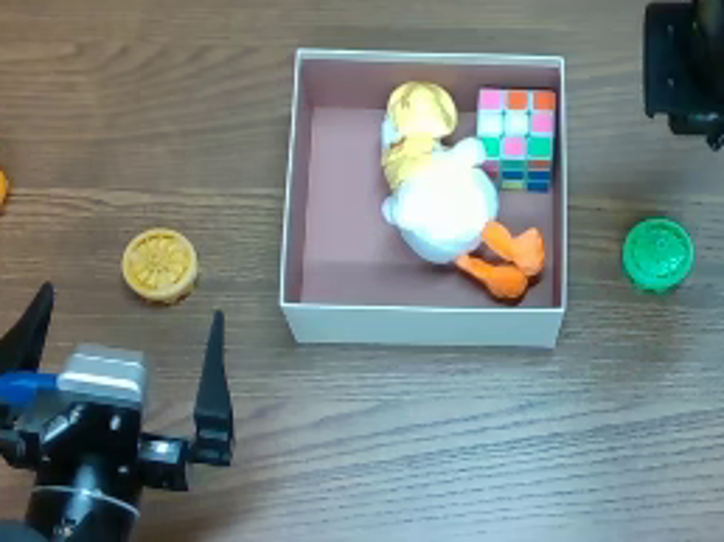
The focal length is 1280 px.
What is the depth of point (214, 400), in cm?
70.8
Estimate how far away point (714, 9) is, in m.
0.616
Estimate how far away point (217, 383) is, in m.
0.717
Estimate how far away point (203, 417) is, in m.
0.700
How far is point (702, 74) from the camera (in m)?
0.678
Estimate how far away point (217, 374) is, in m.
0.721
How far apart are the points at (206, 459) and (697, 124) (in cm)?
34.2
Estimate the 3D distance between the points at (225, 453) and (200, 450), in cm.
1.5
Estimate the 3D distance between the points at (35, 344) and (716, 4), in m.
0.432
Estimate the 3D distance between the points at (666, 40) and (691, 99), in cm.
3.8
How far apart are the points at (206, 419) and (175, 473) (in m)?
0.035
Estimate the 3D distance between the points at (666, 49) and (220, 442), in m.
0.330
